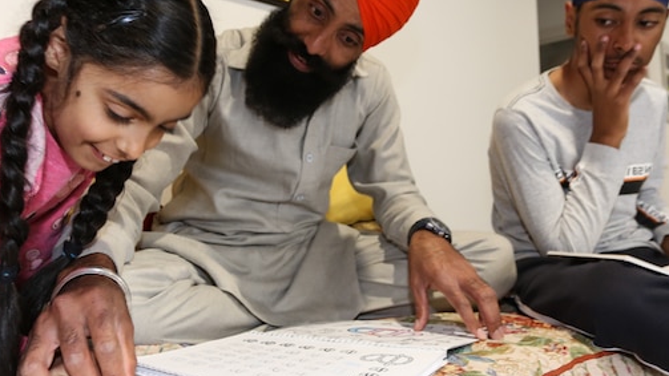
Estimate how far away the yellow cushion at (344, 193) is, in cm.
152.6
